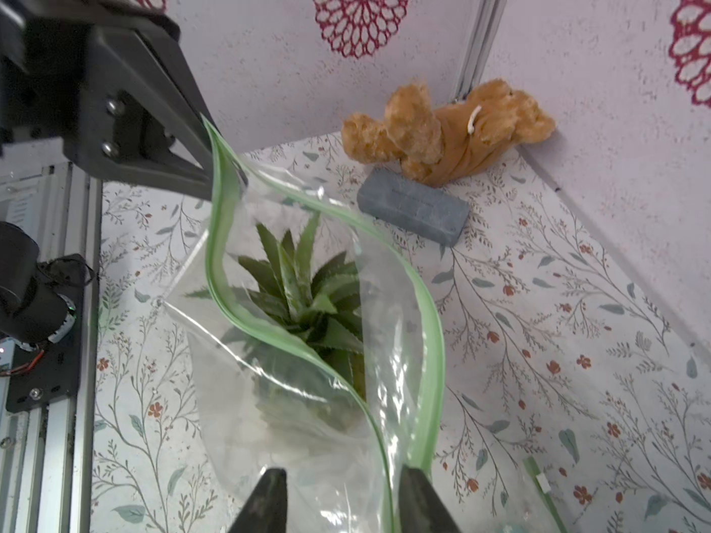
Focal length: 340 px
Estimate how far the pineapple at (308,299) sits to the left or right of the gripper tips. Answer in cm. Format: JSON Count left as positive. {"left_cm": 2.2}
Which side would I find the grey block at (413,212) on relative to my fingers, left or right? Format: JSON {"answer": "right"}
